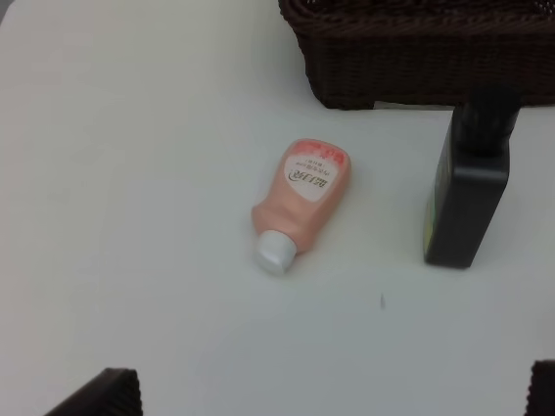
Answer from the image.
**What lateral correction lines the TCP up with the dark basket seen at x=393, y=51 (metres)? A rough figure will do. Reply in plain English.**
To be in line with the dark basket seen at x=393, y=51, the fingertips should slide 0.06 m right.

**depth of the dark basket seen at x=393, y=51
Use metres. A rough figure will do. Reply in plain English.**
From the look of it, the dark basket seen at x=393, y=51 is 0.47 m from the camera.

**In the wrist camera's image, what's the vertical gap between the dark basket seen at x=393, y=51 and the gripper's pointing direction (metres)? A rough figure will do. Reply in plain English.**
The TCP, moving up or down in the tool frame to center on the dark basket seen at x=393, y=51, needs to go 0.03 m up.

